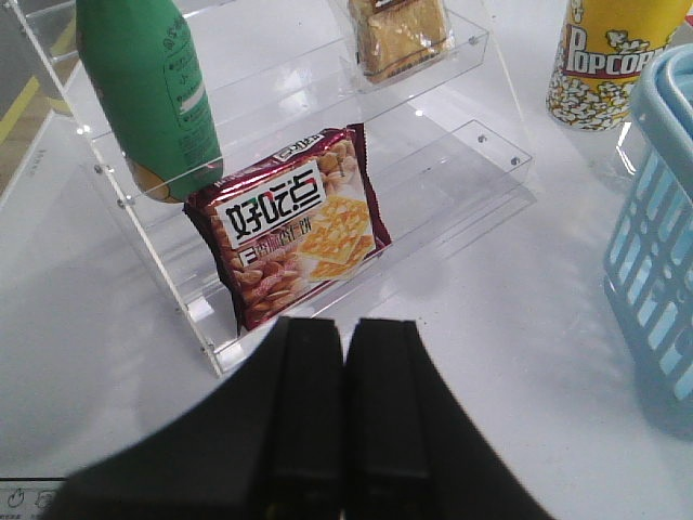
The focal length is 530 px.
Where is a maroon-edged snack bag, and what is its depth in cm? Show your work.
Pixel: (289, 226)
Opposite edges: (217, 263), (371, 187)
Apparent size = √((371 − 217)² + (263 − 187)²) = 172 px
True size ≈ 13.6 cm
Depth = focal length × true size / apparent size = 530 × 13.6 / 172 = 41.9 cm
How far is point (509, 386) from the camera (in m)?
0.395
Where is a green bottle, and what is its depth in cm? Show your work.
Pixel: (135, 48)
Opposite edges: (103, 107), (202, 81)
Apparent size = √((202 − 103)² + (107 − 81)²) = 102 px
True size ≈ 6.2 cm
Depth = focal length × true size / apparent size = 530 × 6.2 / 102 = 32.2 cm
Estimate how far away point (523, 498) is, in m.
0.068
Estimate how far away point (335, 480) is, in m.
0.070
